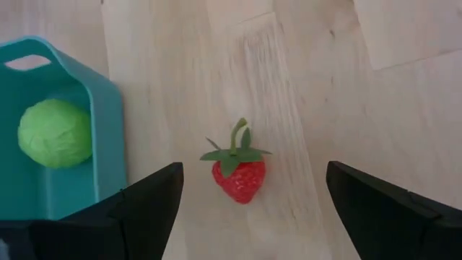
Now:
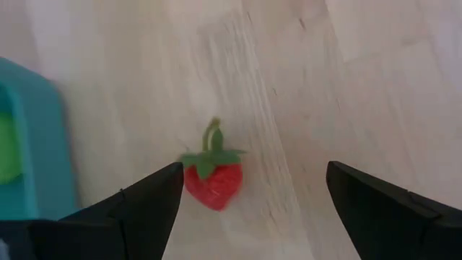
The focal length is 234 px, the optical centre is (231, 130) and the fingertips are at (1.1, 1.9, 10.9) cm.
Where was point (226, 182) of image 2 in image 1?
[250, 178]
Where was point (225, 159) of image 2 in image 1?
[249, 157]
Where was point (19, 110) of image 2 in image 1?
[92, 109]
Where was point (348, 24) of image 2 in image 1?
[379, 34]
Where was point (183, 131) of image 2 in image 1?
[216, 130]
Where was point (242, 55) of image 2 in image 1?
[273, 65]
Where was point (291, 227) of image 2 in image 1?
[311, 226]
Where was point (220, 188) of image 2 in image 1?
[245, 184]
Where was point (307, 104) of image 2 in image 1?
[333, 110]
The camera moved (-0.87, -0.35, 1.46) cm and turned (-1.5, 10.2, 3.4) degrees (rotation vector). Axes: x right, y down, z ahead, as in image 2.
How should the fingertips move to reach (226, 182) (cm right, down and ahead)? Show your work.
In image 1: (250, 178)
Lens distortion: small
Corrected for the turn = (250, 178) rotated by (1.5, -10.2, -3.4) degrees = (211, 172)
Shift in x = 211 - 226 = -15 px
Pixels from centre = 211 - 231 = -20 px
Depth = (focal length * move right - pixels from centre * move ahead) / shift = (234 * (-0.87) - (-20) * 1.46) / (-15) = (-203.58 - (-29.2)) / (-15) = -174.38 / (-15) = 11.6 cm
Right of the camera = (x - centre x) * depth / focal length = (226 - 231) * 11.6 / 234 = -0.2 cm
Down from the camera = (y - centre y) * depth / focal length = (182 - 130) * 11.6 / 234 = 2.6 cm
From the fingertips = (right, down, depth) - fingertips = (-0.2, 2.6, 11.6) - (1.1, 1.9, 10.9) = (-1.3, 0.7, 0.7) cm
Would the fingertips close on that exact spot? yes
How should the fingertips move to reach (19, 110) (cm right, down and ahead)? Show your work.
In image 1: (92, 109)
Lens distortion: small
Corrected for the turn = (92, 109) rotated by (1.5, -10.2, -3.4) degrees = (26, 110)
Shift in x = 26 - 19 = 7 px, too small to triangulate
Depth ~ 11.2 cm
Right of the camera ~ -10.3 cm
Down from the camera ~ -1.0 cm
From the fingertips = (right, down, depth) - fingertips = (-10.3, -1.0, 11.2) - (1.1, 1.9, 10.9) = (-11.4, -2.9, 0.3) cm
Would the fingertips close on that exact spot? no
